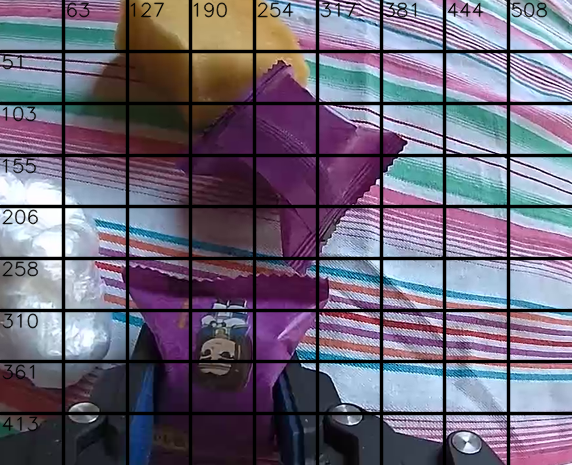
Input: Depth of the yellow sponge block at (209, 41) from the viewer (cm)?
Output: 14.1
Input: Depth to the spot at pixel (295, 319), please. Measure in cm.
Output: 9.9
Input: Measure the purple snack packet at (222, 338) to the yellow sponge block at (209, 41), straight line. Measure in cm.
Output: 11.0
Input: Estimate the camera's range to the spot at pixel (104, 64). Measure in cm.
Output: 16.3
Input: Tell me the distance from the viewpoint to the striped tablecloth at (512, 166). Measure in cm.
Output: 18.9
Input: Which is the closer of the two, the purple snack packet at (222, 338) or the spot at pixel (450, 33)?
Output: purple snack packet at (222, 338)
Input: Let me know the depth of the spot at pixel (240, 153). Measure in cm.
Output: 12.8
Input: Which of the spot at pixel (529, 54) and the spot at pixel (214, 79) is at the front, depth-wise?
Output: spot at pixel (214, 79)
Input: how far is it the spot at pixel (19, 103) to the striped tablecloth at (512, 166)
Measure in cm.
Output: 24.2
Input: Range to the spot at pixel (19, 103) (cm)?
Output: 14.7
